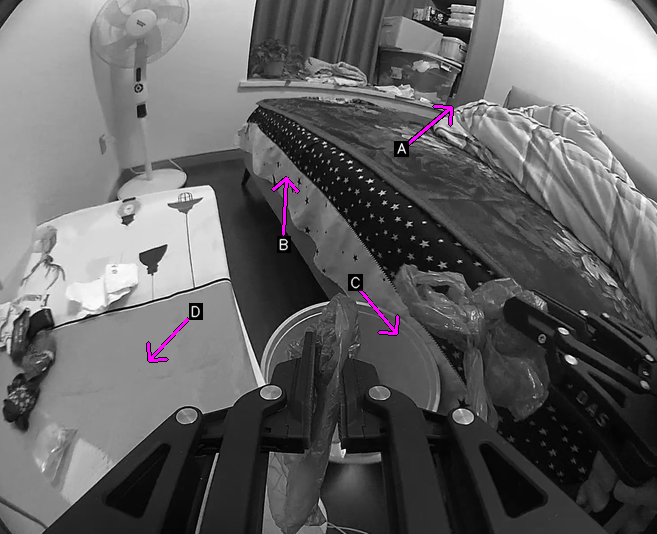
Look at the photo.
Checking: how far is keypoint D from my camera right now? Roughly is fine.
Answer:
26 cm.
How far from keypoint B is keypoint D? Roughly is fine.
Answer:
59 cm.
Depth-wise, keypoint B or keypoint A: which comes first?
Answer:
Keypoint B.
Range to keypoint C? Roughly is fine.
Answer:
42 cm.
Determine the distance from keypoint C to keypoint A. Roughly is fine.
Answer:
247 cm.
